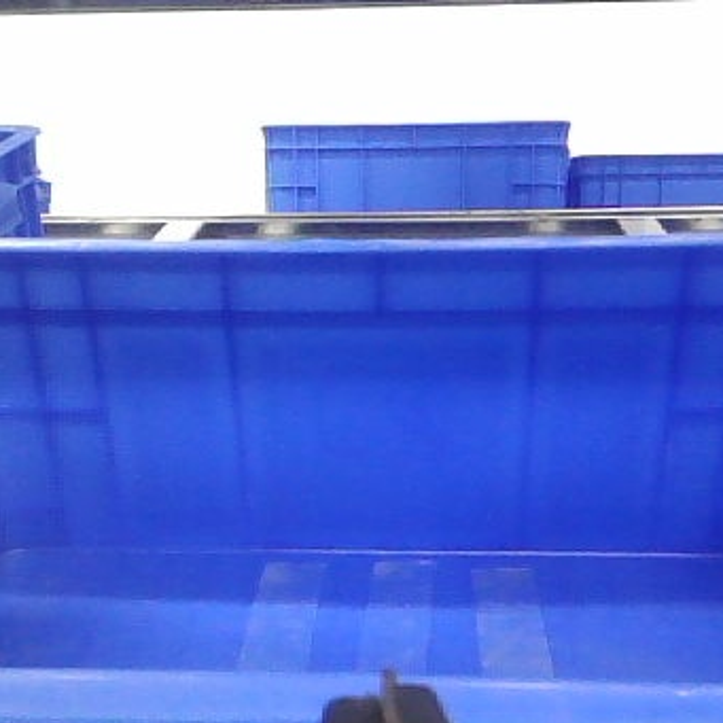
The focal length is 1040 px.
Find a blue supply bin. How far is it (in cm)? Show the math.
Position in the image: (395, 168)
Edges: (268, 169), (567, 164)
Span in the image = √((567 - 268)² + (169 - 164)²) = 299 px
True span ≈ 41.2 cm
Distance = focal length × true span / span in the image = 1040 × 41.2 / 299 = 143.3 cm
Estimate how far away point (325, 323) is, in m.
0.472
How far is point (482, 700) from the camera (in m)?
0.187
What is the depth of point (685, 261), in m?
0.452
